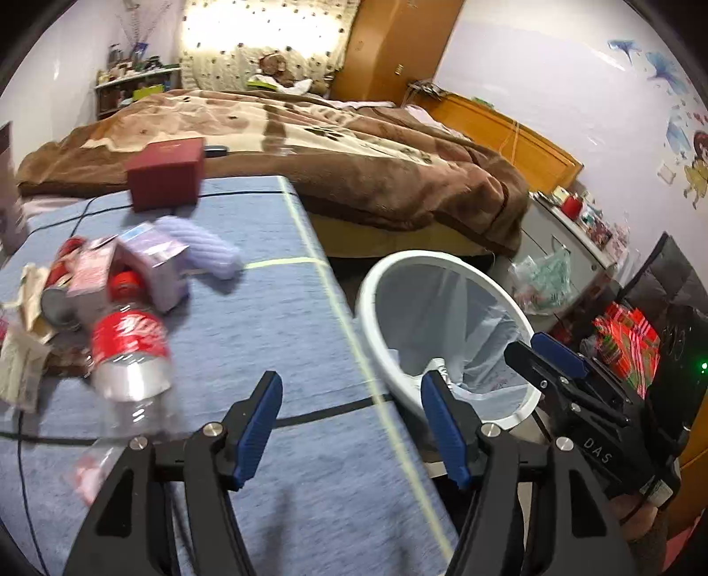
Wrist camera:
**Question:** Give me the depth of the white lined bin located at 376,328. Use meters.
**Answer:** 0.24m

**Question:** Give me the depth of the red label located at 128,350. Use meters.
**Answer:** 0.11m

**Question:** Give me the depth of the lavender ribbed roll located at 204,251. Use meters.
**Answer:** 0.22m

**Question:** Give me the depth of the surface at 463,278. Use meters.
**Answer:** 0.36m

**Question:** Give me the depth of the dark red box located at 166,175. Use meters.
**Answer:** 0.25m

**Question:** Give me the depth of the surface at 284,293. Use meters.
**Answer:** 0.24m

